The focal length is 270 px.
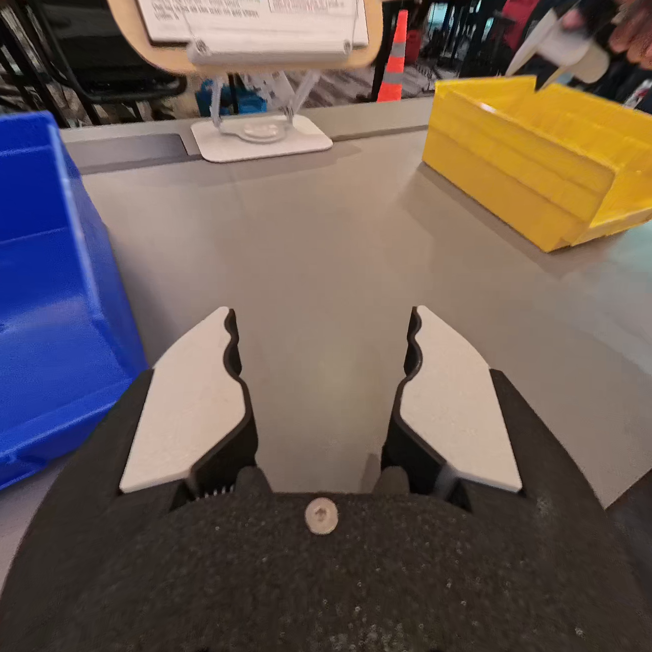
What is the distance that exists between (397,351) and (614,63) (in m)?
2.707

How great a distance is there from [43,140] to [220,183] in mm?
180

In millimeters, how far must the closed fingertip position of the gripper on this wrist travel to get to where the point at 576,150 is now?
326

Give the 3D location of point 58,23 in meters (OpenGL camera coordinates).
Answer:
(-1.020, 1.155, -1.044)

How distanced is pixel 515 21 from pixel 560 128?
8.609 ft

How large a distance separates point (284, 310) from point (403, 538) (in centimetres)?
22.9

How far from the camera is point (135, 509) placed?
2.11 inches

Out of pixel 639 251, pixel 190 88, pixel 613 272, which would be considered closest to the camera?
pixel 613 272

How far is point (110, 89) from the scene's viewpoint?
1.294 m

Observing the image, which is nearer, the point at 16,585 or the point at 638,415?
the point at 16,585

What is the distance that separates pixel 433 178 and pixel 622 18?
0.220 m

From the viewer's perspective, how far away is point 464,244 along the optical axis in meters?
0.344

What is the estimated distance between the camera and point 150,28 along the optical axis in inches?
11.57

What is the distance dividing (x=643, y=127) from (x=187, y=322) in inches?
24.25

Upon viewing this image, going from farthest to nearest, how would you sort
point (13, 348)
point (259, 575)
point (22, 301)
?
point (22, 301)
point (13, 348)
point (259, 575)

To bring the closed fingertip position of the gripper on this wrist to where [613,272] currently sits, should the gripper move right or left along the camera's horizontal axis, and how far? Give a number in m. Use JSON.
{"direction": "right", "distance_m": 0.345}

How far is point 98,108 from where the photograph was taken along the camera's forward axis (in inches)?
81.68

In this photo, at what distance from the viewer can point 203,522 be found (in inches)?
1.89

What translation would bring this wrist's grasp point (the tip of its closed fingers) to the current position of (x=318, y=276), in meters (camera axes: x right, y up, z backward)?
(-0.007, 0.043, -0.150)

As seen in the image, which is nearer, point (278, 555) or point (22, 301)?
point (278, 555)

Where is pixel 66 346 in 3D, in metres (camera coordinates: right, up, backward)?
(-0.213, -0.017, -0.224)

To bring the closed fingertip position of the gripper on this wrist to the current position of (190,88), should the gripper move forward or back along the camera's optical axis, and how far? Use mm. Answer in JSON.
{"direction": "forward", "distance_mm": 2472}

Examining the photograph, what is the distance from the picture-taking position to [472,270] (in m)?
0.314

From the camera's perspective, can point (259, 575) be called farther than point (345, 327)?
No

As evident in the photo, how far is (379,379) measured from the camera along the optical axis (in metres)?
0.226

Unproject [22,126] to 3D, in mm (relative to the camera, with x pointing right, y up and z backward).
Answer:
(-274, 180, -247)

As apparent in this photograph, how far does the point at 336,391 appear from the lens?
0.714 ft
